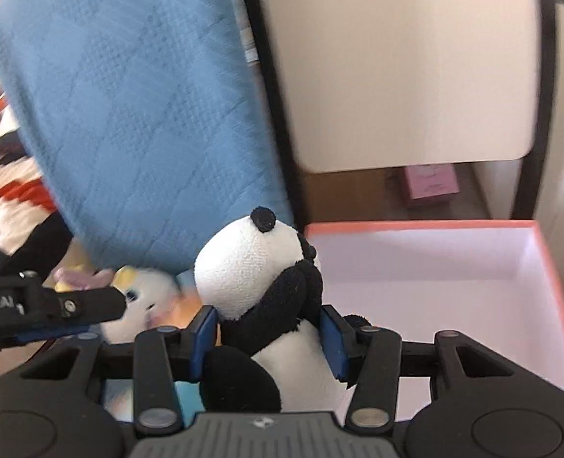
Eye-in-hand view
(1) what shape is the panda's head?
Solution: roundish
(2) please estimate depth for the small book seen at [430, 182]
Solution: 104.9 cm
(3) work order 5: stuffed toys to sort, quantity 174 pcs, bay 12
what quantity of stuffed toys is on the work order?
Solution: the work order lists 174 pcs.
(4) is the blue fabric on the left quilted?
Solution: yes, it is
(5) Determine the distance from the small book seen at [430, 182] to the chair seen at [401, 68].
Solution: 78.9 cm
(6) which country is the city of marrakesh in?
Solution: morocco
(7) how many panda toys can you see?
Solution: there's one panda toy.
